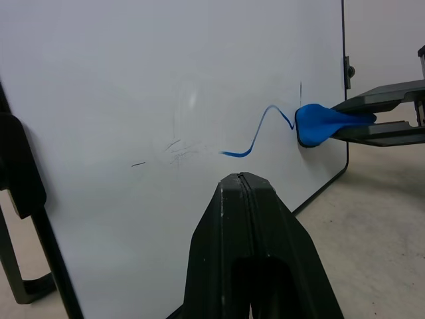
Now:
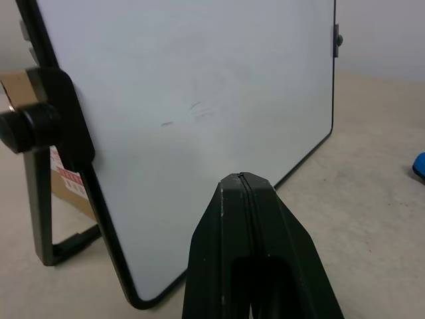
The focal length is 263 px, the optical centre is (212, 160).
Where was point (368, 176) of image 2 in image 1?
[381, 219]
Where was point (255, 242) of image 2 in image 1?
on the gripper
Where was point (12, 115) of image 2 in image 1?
out of view
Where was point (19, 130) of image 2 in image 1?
out of view
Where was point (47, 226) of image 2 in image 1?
moved
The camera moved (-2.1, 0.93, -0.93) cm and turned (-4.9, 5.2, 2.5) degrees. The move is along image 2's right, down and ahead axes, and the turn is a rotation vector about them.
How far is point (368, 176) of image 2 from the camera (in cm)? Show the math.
Same point in image 1: (381, 219)
Lens distortion: small
Corrected for the turn = (381, 219) rotated by (4.9, -5.2, -2.5) degrees = (349, 187)
Shift in x = 349 - 368 = -19 px
Pixels from centre = 349 - 212 = 137 px
Depth = (focal length · move right - pixels from centre · move ahead) / shift = (263 · (-2.1) - 137 · (-0.93)) / (-19) = (-552.3 - (-127.41)) / (-19) = -424.89 / (-19) = 22.4 cm
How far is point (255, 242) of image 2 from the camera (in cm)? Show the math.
Same point in image 1: it moves with the camera, so can't triangulate
Depth ≈ 6.1 cm
